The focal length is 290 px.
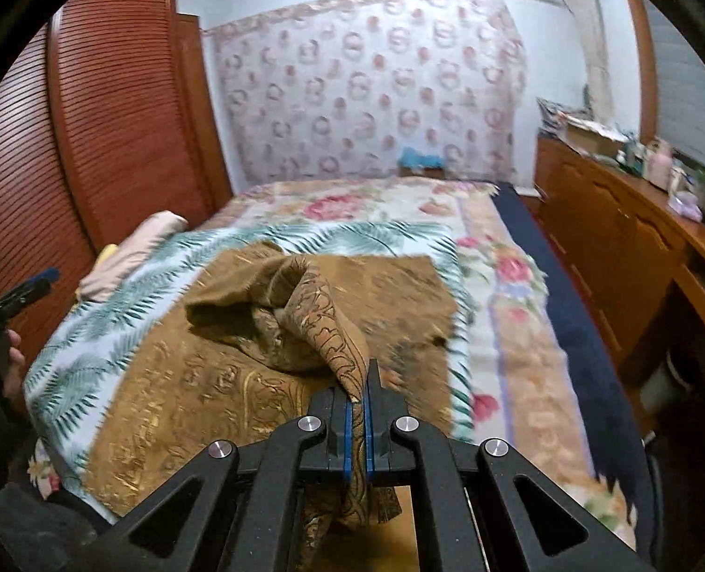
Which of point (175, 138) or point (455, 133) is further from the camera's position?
point (455, 133)

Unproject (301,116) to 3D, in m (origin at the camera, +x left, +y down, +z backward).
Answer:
(0.371, -1.235, -1.865)

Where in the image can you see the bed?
(508, 275)

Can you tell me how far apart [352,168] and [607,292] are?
6.044 ft

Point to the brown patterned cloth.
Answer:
[246, 387]

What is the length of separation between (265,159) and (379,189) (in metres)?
1.244

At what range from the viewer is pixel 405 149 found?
1.913 metres

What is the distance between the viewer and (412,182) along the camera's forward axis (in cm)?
138.2

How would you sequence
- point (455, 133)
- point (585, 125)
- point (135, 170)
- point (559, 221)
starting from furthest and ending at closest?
1. point (455, 133)
2. point (559, 221)
3. point (585, 125)
4. point (135, 170)

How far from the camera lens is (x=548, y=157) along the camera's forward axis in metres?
1.535

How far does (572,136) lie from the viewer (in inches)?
46.25

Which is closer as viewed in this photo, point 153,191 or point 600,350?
point 600,350

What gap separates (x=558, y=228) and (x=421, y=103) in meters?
1.226

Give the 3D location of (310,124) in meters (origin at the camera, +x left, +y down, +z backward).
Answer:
(0.306, -1.178, -1.899)

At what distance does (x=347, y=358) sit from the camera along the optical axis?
0.115m

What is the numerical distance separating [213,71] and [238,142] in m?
0.685

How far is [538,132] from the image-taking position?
160.1 centimetres

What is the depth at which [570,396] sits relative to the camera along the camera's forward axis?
0.407 meters

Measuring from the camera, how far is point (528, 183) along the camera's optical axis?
1835mm
